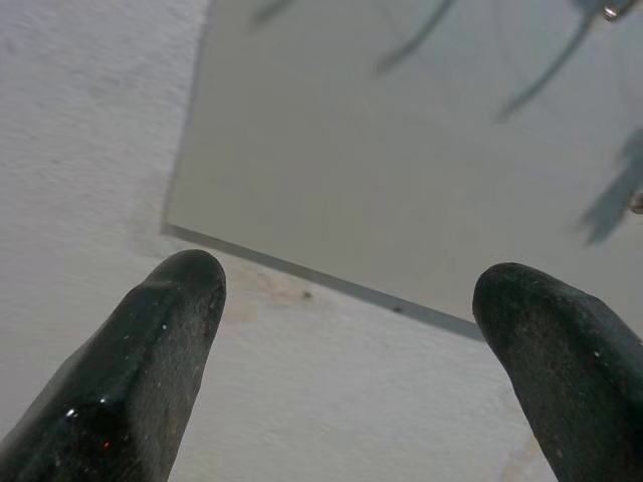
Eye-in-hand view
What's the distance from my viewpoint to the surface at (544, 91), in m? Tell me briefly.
The distance from the camera to the surface at (544, 91) is 0.202 metres.

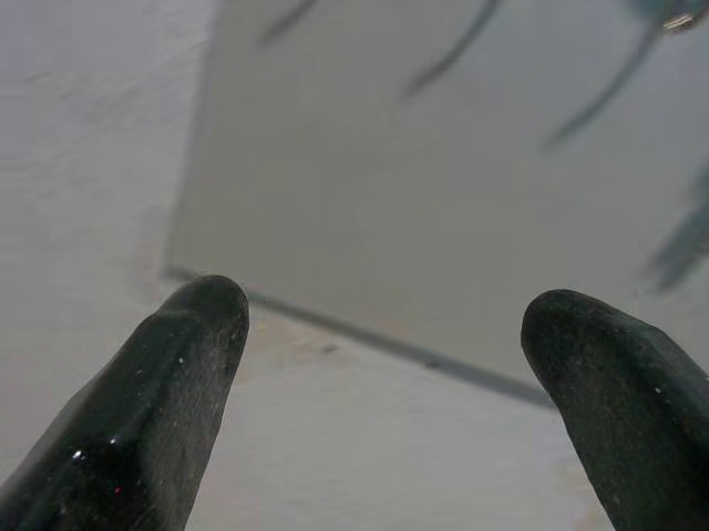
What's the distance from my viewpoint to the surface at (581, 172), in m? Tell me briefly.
The distance from the camera to the surface at (581, 172) is 0.203 metres.

